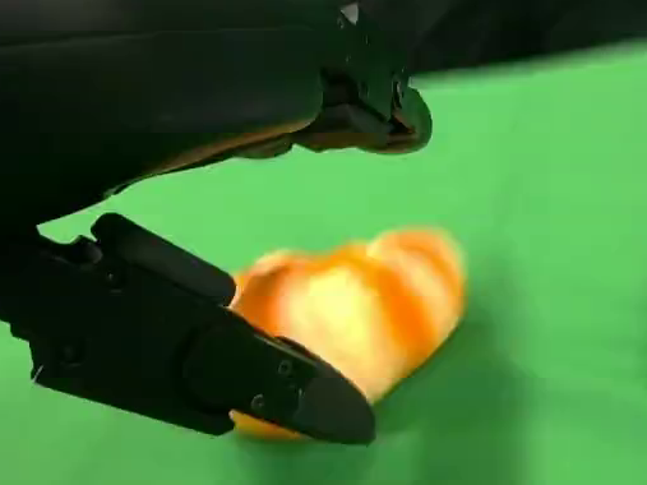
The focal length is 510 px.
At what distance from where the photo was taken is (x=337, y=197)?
0.345 meters

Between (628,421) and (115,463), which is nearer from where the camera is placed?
(628,421)

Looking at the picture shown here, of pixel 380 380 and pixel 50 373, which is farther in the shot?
pixel 380 380

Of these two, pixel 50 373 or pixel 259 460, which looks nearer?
pixel 50 373

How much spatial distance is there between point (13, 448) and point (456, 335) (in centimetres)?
20.2

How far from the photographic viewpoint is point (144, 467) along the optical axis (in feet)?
0.620

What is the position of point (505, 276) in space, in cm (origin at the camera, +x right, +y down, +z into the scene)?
(8.0, 1.5, 21.9)

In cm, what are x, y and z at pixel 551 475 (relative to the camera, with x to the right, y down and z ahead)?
(6.5, 6.6, 13.8)

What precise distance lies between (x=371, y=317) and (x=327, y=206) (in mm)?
191

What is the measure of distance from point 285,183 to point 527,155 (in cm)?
17.8

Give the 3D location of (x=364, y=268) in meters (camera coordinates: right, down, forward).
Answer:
(0.013, 0.009, 0.164)

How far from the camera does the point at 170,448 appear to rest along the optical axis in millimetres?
194

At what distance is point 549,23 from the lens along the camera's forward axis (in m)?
0.611

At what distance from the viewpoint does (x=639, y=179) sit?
0.249m

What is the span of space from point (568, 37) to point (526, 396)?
1.923 feet

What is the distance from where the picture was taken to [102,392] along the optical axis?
8.3 centimetres

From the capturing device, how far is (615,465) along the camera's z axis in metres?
0.135

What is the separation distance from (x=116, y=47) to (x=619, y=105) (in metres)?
0.349

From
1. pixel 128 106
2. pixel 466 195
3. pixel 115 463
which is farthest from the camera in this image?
pixel 466 195

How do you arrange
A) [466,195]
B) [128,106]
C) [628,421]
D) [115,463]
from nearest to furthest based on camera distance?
[128,106]
[628,421]
[115,463]
[466,195]

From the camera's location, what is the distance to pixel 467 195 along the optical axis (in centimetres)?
29.1

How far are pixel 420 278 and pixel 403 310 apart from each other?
1.4 cm

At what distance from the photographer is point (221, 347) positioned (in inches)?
3.71
